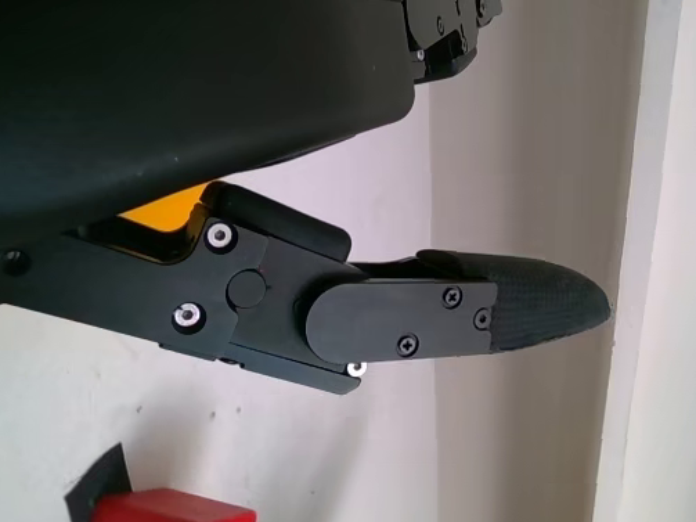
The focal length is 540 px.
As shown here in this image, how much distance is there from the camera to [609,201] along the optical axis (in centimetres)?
48.6

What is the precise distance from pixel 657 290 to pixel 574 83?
0.213 m

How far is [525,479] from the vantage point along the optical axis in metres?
0.625

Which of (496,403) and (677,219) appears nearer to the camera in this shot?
(677,219)

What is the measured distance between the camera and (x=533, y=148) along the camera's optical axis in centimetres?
49.3

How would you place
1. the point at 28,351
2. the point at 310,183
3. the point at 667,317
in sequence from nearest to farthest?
1. the point at 28,351
2. the point at 310,183
3. the point at 667,317

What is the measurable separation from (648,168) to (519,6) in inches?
7.05

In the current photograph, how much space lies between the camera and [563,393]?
56.9 cm

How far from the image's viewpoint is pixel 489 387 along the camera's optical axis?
59.5 centimetres

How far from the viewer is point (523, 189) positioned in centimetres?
50.9

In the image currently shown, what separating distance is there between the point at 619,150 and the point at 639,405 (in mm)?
272

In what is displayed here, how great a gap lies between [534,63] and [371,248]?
227 mm

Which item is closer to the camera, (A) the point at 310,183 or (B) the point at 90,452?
(B) the point at 90,452

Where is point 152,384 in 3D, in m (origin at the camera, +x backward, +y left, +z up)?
(-0.220, 0.077, -0.049)

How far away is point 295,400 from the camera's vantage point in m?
0.324

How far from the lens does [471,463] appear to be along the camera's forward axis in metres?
0.640

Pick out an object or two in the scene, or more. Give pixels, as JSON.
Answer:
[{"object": "yellow block", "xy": [162, 211]}]

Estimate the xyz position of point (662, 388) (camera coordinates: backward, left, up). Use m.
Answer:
(-0.546, -0.321, -0.130)
